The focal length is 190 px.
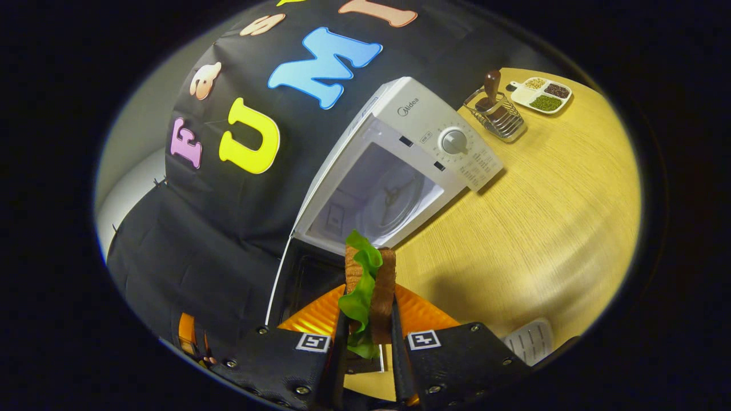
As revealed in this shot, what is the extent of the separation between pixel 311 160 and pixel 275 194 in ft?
0.858

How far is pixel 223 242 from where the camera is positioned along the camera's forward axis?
3.207ft

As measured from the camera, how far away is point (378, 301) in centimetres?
10.1

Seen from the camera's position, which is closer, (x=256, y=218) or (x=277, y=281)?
(x=277, y=281)

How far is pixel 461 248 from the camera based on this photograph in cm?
28.8

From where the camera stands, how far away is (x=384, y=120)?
0.697ft

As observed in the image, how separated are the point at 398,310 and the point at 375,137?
248 mm

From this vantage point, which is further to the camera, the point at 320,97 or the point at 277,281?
the point at 320,97

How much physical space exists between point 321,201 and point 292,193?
0.477 m

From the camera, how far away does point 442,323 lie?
77 mm

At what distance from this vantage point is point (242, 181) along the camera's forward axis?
700 millimetres

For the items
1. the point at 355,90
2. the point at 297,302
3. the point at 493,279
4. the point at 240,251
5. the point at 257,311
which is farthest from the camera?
the point at 240,251

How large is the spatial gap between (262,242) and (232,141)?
668 millimetres

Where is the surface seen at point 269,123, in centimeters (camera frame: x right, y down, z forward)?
(-36.4, -36.4, 54.3)

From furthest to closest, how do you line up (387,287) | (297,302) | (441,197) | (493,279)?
(441,197)
(297,302)
(493,279)
(387,287)

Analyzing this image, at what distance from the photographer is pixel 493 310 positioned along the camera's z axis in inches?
6.83

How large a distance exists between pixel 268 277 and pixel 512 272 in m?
1.308

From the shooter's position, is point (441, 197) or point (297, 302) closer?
point (297, 302)

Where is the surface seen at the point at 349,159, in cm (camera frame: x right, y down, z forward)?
(-2.8, -9.0, 28.0)

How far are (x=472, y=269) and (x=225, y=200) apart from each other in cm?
106.6

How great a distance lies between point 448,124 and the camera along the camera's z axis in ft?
0.686

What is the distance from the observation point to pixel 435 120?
8.13 inches

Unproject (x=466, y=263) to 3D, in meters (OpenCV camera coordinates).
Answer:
(0.166, 0.103, 0.263)
